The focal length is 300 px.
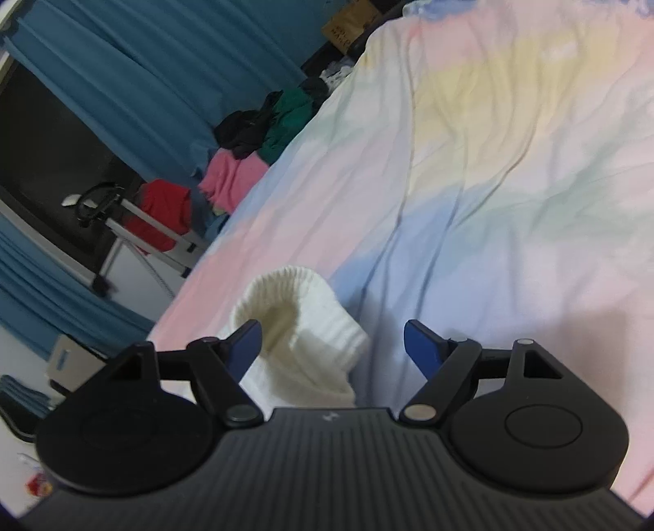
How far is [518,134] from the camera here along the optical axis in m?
0.253

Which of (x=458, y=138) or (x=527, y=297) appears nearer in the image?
(x=527, y=297)

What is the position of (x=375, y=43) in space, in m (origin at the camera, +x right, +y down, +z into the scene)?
(0.097, -0.509, 0.583)

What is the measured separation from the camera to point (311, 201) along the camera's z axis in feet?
1.435

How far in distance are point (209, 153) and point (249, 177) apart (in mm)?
498

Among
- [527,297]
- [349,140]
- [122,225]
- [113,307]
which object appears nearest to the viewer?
[527,297]

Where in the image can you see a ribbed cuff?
(302, 322)

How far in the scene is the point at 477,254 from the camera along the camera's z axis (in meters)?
0.225

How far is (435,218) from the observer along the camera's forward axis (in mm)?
275

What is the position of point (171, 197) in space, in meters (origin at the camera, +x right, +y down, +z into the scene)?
(-0.735, -0.281, 1.224)

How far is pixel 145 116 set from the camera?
1.250 meters

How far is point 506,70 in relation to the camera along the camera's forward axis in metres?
0.298

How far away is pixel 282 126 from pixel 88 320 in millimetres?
1642

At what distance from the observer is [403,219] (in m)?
0.303

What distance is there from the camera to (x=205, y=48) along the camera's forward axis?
125.7cm

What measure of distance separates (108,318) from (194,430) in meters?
2.013

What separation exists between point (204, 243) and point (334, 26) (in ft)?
4.131

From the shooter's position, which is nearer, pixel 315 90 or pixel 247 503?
pixel 247 503
